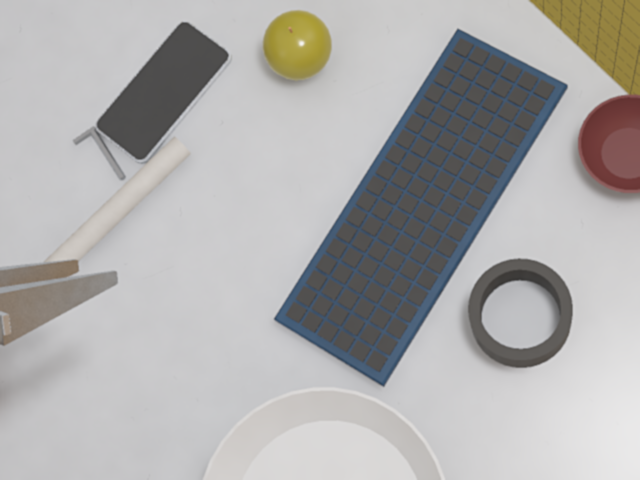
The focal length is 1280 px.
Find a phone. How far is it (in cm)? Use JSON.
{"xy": [163, 92], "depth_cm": 137.4}
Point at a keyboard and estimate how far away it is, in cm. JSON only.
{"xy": [420, 206], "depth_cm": 128.8}
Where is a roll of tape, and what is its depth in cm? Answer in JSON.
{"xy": [528, 274], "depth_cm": 123.9}
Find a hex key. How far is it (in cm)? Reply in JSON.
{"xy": [103, 149], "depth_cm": 137.0}
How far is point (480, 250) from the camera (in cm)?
128.4
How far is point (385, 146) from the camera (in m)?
1.313
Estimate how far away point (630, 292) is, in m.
1.250
